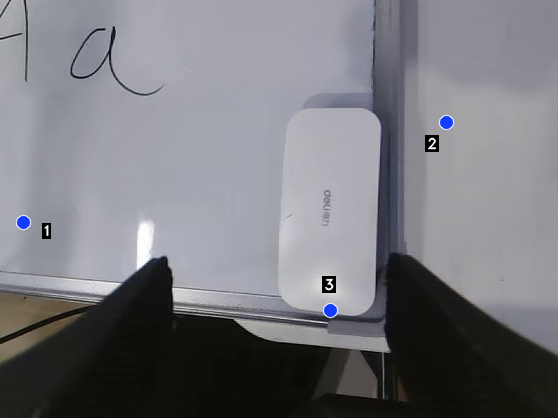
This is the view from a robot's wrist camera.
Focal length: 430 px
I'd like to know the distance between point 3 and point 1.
11.1 inches
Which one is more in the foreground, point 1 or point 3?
Point 3
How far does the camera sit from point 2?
11.7 inches
